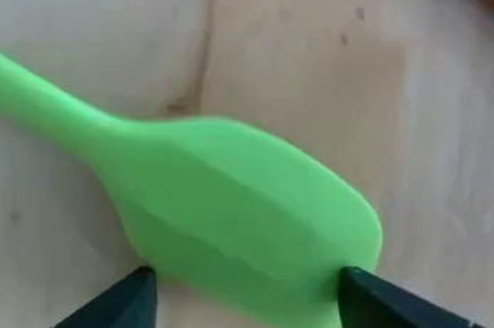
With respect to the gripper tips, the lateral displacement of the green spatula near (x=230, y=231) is 0.7 centimeters left.
